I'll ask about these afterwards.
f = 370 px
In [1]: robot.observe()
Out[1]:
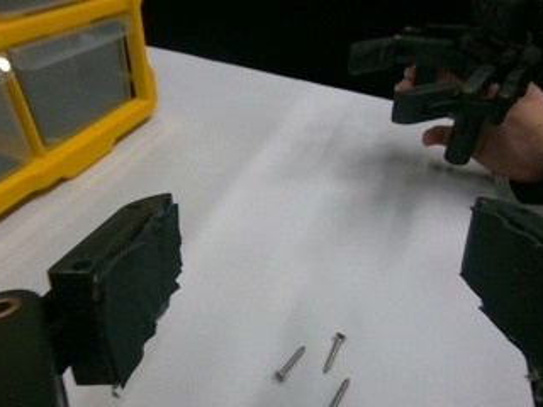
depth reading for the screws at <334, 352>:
0.215 m
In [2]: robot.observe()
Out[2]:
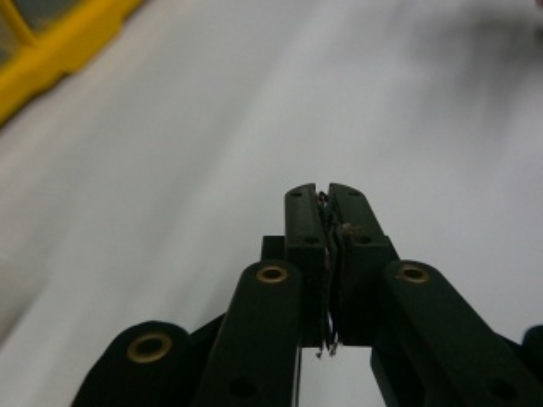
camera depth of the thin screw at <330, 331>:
0.085 m
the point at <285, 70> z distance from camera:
0.252 m
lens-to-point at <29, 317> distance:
0.169 m
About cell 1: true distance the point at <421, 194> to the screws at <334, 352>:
0.184 m
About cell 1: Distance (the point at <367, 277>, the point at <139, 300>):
0.210 m
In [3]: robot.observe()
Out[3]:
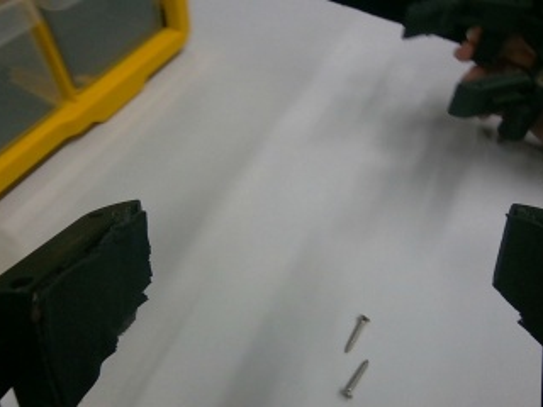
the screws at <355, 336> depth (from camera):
0.224 m
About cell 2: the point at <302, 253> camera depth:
0.081 m
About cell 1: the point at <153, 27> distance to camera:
0.665 m
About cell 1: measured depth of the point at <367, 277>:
0.261 m
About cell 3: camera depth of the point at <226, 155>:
0.295 m
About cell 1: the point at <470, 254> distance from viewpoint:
0.092 m
